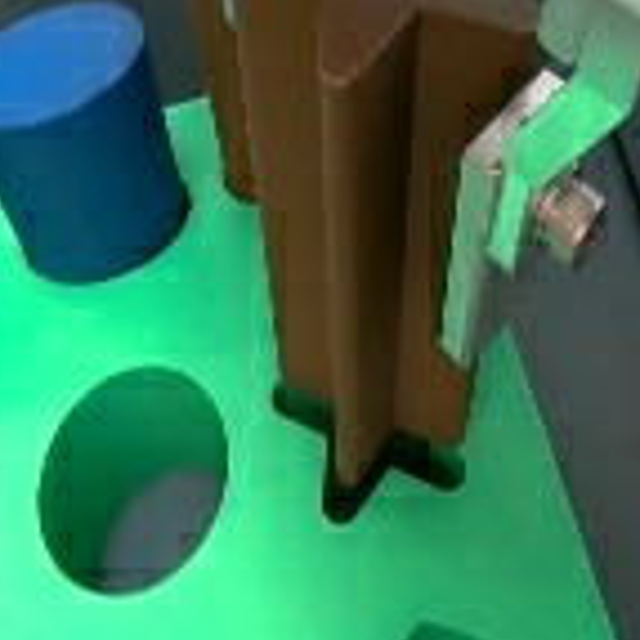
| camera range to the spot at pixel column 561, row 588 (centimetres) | 17 |
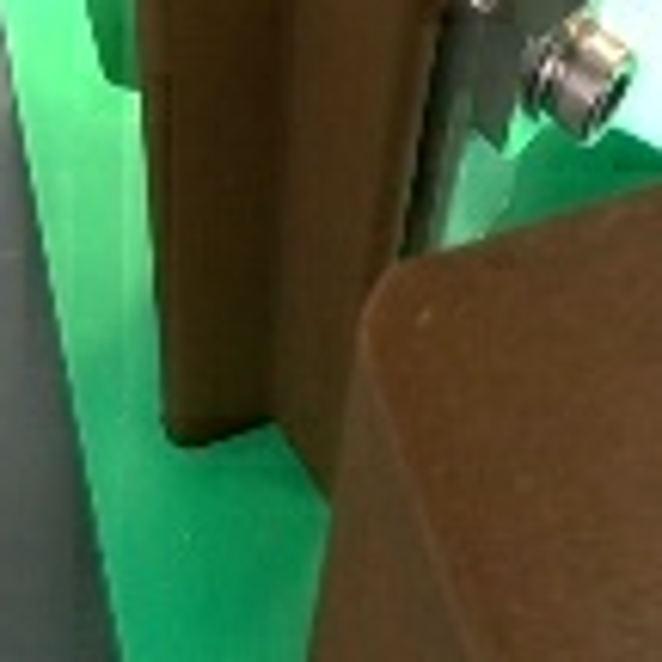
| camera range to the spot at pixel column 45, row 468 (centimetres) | 22 |
